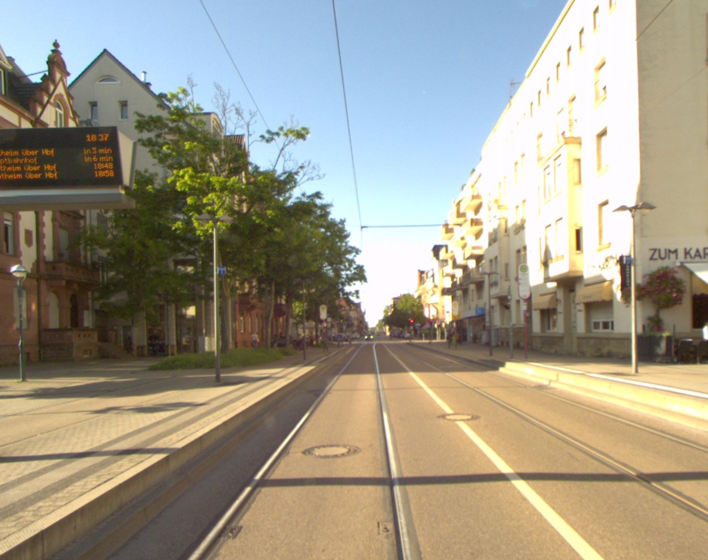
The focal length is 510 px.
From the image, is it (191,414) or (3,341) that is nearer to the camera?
(191,414)

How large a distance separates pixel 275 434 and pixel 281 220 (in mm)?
12598

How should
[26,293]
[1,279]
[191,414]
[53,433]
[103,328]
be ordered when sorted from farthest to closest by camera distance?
[103,328]
[26,293]
[1,279]
[191,414]
[53,433]

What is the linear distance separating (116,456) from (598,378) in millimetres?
11448

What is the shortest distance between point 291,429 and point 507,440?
3736 mm

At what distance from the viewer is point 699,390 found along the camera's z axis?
33.6 feet

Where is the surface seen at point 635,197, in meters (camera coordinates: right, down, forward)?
(11.49, -3.29, 20.80)

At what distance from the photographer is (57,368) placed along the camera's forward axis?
24230 millimetres

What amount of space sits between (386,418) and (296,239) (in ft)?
70.0

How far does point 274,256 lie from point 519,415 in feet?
73.0

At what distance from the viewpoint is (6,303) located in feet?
85.6

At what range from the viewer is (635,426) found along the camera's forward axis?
26.3ft

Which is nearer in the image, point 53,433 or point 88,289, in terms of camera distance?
point 53,433

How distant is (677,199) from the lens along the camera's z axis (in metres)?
20.2

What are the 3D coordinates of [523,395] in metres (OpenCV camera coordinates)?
(4.21, 2.88, 12.16)

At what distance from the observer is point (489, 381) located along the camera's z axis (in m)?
15.8

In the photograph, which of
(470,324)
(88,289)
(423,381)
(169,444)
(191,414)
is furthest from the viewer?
(470,324)

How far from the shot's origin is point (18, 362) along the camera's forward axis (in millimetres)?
26316

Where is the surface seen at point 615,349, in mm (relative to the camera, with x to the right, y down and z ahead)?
(11634, 3147, 21992)

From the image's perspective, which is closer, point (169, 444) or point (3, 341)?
point (169, 444)

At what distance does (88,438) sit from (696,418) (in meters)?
9.07

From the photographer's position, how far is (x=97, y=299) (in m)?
31.2

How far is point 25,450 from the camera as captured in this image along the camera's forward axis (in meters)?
6.63
